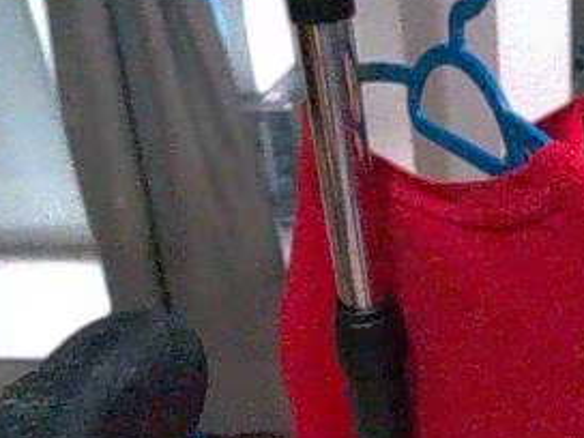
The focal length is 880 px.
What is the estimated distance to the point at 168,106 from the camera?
1.048m

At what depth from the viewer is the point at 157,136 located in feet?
3.499

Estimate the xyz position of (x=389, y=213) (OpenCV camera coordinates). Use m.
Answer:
(0.037, -0.002, 0.323)

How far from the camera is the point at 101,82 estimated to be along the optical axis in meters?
1.050

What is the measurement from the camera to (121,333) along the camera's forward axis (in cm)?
8.9

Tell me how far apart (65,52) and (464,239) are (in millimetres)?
831

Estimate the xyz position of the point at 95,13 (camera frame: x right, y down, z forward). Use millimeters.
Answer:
(-214, -225, 1026)

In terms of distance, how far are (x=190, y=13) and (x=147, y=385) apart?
96.9 centimetres

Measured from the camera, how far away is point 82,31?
1034mm

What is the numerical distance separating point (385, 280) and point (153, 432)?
0.826 feet

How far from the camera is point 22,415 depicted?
7.6cm

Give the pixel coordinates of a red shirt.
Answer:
[565, 421]

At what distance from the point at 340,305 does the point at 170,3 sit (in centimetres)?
75.1

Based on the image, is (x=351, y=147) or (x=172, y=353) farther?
(x=351, y=147)

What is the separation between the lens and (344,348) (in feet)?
1.122

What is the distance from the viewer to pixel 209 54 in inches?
40.57
